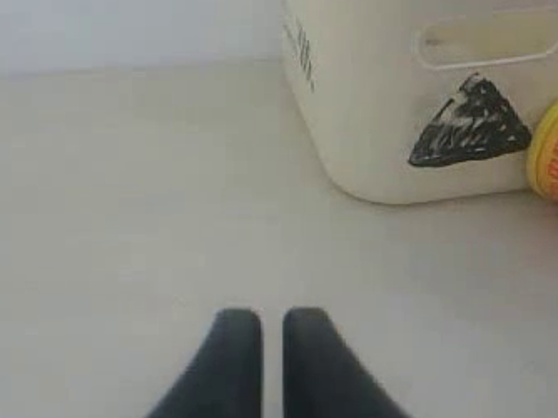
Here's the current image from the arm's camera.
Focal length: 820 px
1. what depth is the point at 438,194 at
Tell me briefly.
From where the picture was taken, the point at 438,194 is about 49.1cm away.
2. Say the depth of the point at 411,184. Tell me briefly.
The estimated depth of the point at 411,184 from the camera is 48.4cm.
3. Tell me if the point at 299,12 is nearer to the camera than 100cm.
yes
